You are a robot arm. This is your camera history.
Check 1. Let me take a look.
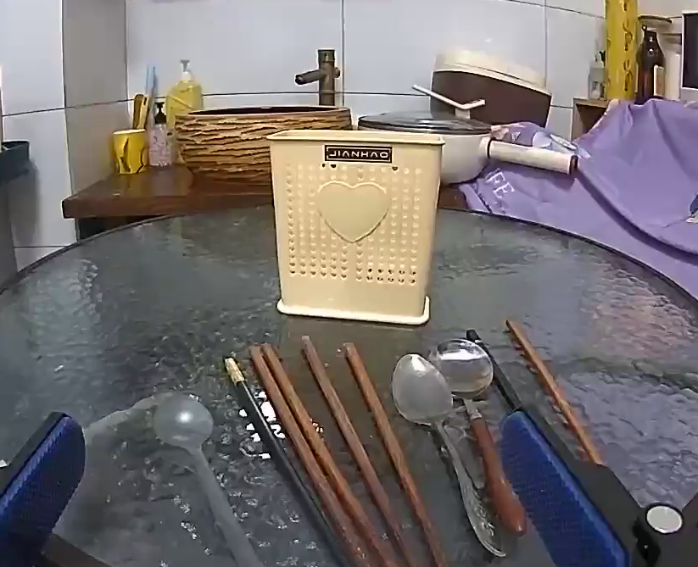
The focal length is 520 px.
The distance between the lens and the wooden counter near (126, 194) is 94.1 centimetres.
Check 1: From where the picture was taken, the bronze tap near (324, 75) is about 121.4 centimetres away.
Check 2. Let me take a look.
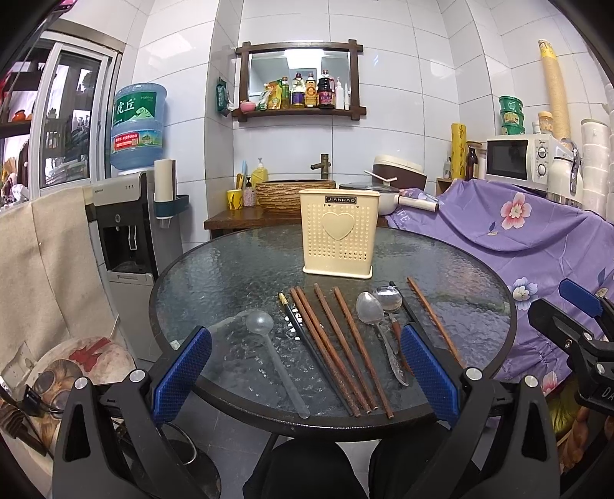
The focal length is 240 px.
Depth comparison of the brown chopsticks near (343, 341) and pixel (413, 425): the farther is the brown chopsticks near (343, 341).
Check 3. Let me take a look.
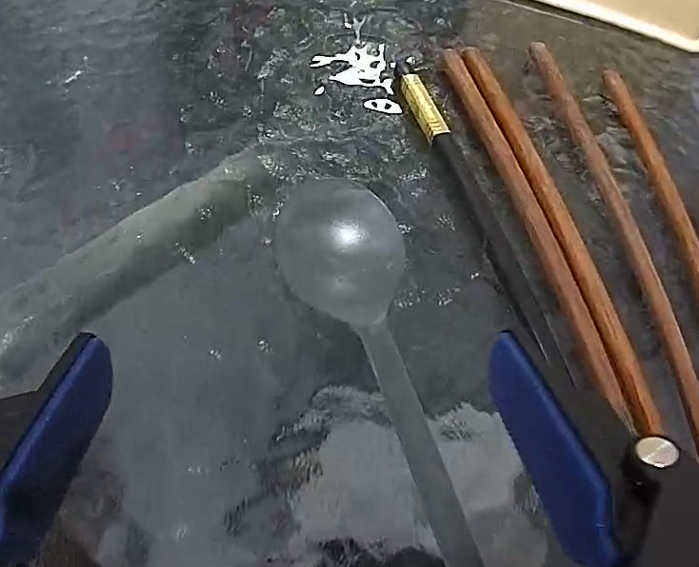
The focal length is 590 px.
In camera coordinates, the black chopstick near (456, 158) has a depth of 18.9 centimetres.
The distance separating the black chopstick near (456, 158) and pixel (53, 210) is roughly 13.4 centimetres.
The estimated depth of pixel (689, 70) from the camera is 23.9 centimetres.
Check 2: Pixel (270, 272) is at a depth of 45.9 centimetres.
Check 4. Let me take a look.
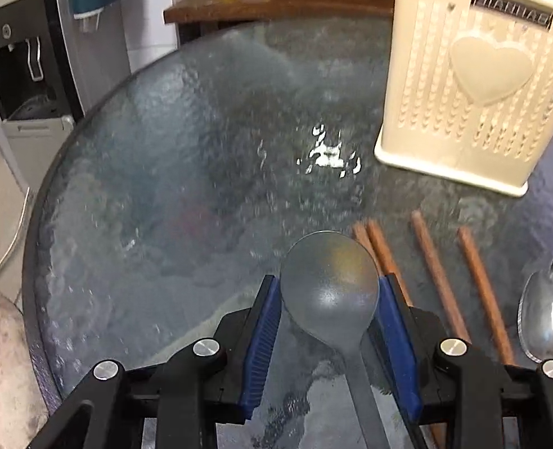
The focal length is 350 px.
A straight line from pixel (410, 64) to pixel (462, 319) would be 16.1 centimetres long.
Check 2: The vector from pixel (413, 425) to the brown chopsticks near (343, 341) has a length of 12.9 centimetres.
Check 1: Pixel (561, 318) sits 46.1 centimetres from the camera.
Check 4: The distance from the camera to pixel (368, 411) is 14.7 centimetres.
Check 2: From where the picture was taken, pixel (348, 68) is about 107.2 centimetres away.
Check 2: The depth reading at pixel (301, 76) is 105.5 centimetres.
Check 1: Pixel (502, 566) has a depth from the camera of 20.9 centimetres.
